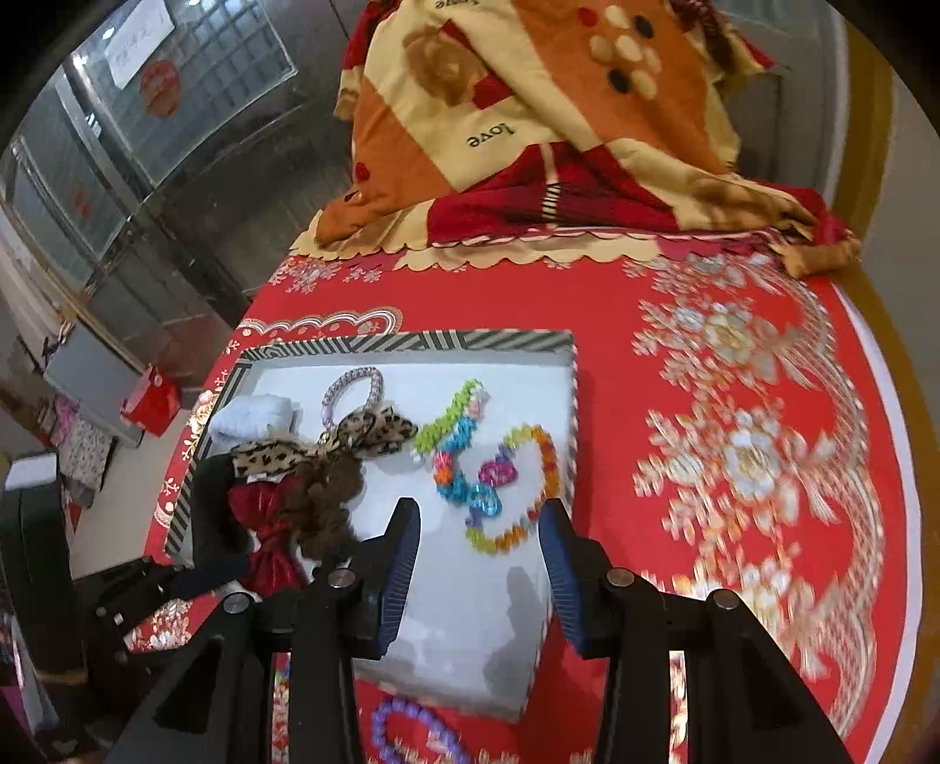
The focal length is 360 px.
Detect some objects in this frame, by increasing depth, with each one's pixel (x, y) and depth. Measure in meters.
1. white box: [474, 625], 0.184 m
2. colorful bead bracelet: [525, 526], 0.204 m
3. leopard print bow: [363, 434], 0.214 m
4. brown scrunchie: [314, 506], 0.224 m
5. dark red bow: [255, 506], 0.229 m
6. colorful bead bracelet: [471, 396], 0.250 m

